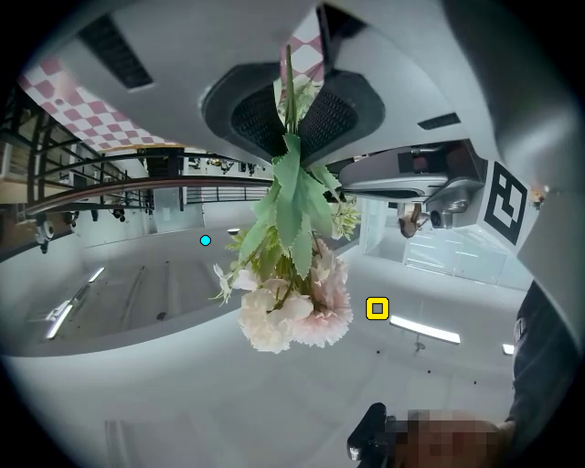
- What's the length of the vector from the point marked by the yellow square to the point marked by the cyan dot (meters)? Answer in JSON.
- {"estimate_m": 7.01}
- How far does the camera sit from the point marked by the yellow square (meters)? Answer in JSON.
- {"estimate_m": 2.92}
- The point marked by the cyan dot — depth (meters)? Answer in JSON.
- {"estimate_m": 5.80}
